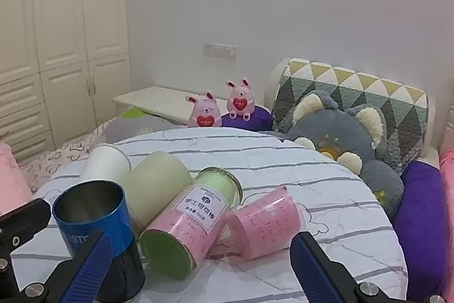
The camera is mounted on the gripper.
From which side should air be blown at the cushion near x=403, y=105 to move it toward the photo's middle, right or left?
right
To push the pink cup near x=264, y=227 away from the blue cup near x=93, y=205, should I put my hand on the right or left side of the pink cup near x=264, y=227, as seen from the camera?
left
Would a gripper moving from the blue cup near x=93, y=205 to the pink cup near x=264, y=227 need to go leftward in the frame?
no
